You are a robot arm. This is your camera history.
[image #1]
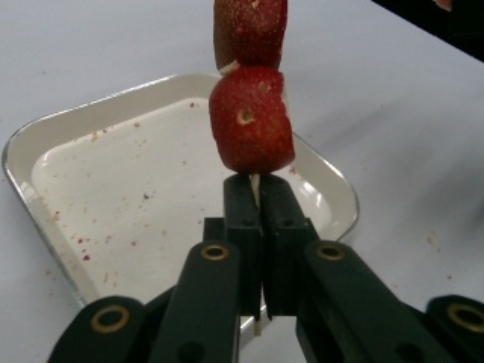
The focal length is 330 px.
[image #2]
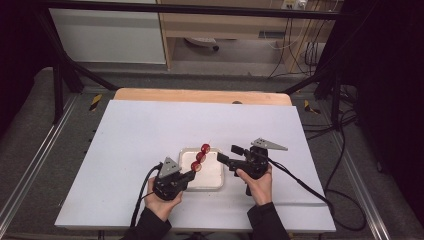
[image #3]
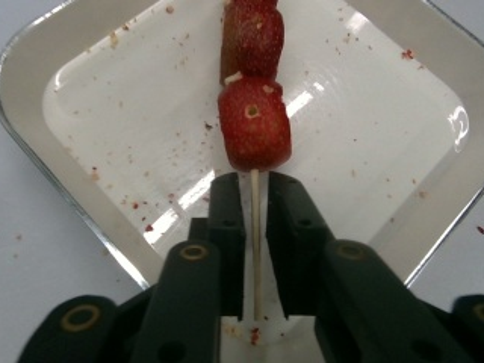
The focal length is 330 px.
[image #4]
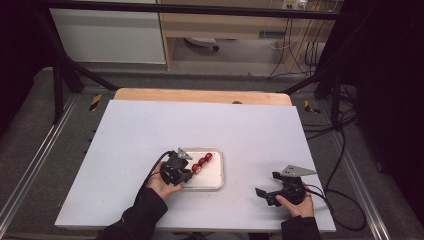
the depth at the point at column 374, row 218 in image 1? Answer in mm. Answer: 208
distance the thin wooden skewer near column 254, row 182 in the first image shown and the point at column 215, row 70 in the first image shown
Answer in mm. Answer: 198
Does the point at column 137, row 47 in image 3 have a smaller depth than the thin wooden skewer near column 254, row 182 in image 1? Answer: no
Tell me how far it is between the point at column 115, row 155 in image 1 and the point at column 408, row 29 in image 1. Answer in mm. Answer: 399
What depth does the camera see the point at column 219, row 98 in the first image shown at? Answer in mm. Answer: 90
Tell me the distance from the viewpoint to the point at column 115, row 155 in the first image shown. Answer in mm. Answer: 189
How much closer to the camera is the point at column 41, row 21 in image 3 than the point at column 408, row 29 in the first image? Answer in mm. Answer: 304
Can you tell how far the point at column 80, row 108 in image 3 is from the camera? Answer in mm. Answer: 122
